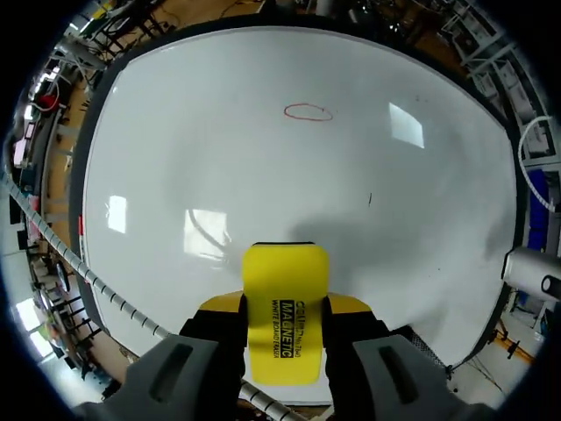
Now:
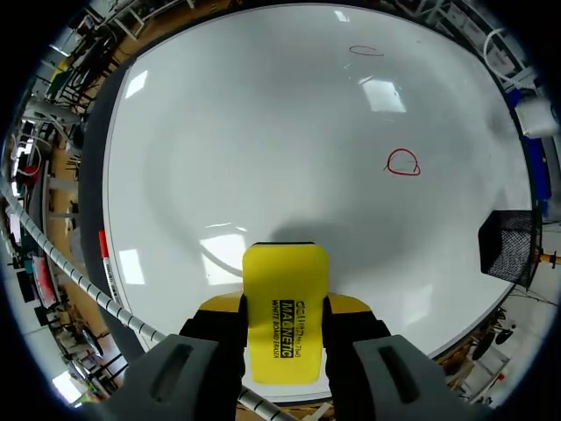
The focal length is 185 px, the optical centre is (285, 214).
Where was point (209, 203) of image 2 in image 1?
[133, 238]
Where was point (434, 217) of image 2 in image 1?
hidden
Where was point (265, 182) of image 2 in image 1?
[160, 240]
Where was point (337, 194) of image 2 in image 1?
[200, 267]
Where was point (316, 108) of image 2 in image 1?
[205, 189]
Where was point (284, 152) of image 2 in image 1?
[173, 222]
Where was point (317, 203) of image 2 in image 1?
[186, 267]
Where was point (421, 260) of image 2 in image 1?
hidden
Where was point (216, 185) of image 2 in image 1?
[137, 228]
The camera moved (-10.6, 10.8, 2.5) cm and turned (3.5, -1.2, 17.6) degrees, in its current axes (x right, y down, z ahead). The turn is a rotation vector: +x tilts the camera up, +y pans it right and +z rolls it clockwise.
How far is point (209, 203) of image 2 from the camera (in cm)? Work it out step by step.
In image 1: (133, 238)
Lens distortion: too large to triangulate
Depth ~ 15.3 cm
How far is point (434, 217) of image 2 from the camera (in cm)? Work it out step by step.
In image 1: hidden, so can't triangulate
Depth ~ 14.3 cm
